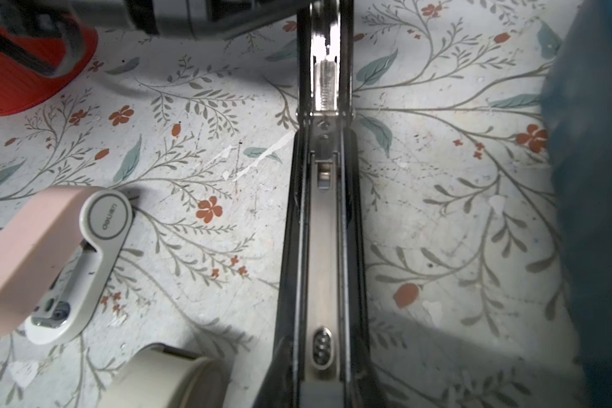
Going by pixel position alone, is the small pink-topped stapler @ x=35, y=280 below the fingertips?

Nope.

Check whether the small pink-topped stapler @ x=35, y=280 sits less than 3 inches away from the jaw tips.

Nope.

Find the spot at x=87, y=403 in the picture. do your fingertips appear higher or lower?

Higher.

